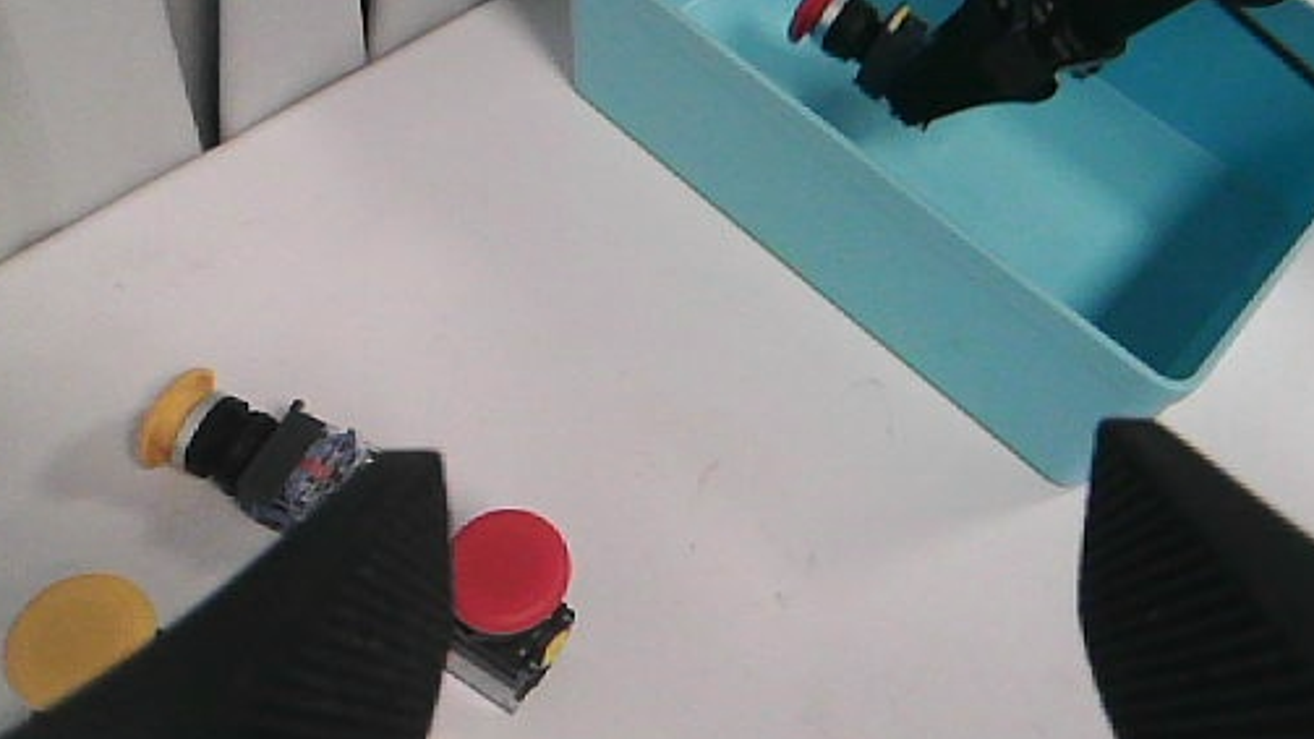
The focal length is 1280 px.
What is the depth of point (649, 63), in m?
0.542
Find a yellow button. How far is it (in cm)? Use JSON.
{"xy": [90, 622], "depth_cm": 35.6}
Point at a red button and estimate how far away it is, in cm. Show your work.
Location: (508, 552)
Endpoints: (512, 510), (512, 633)
Size in the image = 633 - 510 = 123 px
Real size ≈ 3.6 cm
Distance from the camera = focal length · real size / size in the image = 1280 · 3.6 / 123 = 37.5 cm
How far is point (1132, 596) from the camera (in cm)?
10.3
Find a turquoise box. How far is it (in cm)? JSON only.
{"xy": [1059, 257], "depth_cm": 59.3}
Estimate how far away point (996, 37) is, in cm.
49.0
